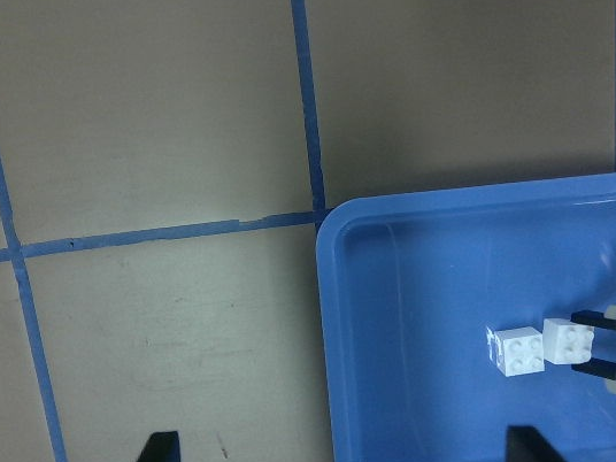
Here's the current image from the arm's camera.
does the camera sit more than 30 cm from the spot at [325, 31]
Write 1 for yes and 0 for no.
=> 1
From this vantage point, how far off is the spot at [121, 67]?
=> 39.6 cm from the camera.
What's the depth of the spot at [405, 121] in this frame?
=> It's 41.4 cm away.
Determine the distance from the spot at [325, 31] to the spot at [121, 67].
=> I'd say 15.4 cm.
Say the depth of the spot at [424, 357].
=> Depth: 44.4 cm.
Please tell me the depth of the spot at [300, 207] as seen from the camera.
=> It's 42.0 cm away.
